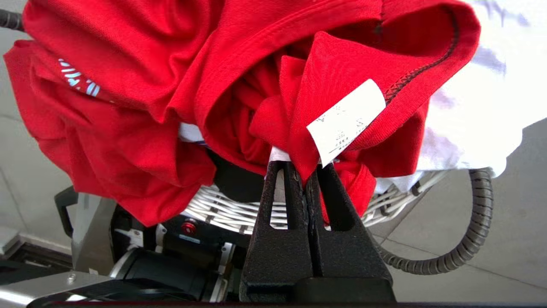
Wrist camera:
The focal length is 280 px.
**Question:** How far are the surface at column 198, row 179 and the surface at column 235, row 66 from each other (mm)? Leave out the unit.
**Answer:** 156

**Question:** Check if the surface at column 44, row 203 is closer to camera than the surface at column 93, row 215. Reply YES or NO.
**Answer:** NO

**Question:** Estimate the extra distance from the camera to the surface at column 463, row 83 compared with the surface at column 235, row 66. In mm, please. Leave out the unit.
**Answer:** 25

**Question:** What's the depth of the surface at column 392, row 147 in this frame (mm)? Leave out the unit.
**Answer:** 171

**Question:** Is the surface at column 198, row 179 set back farther from the camera than the surface at column 166, row 39? Reply YES or NO.
**Answer:** YES

**Question:** If you measured straight from the surface at column 93, row 215 to the surface at column 463, row 83 with a ruler, what would you get (mm)? Leave out the unit.
**Answer:** 624

**Question:** What is the distance between the surface at column 392, row 147 and the surface at column 44, row 203, measured point to point (mm)? Leave out the unit.
**Answer:** 1269

